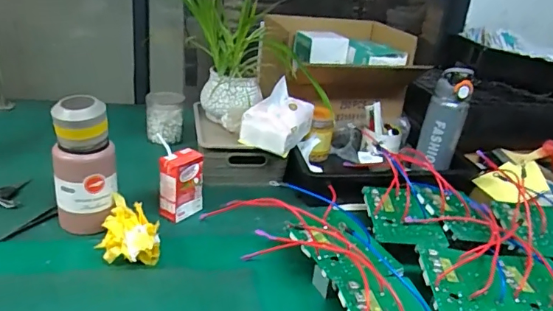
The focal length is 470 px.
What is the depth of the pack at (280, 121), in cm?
89.8
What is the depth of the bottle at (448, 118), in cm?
93.2
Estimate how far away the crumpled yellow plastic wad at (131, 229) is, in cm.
69.0
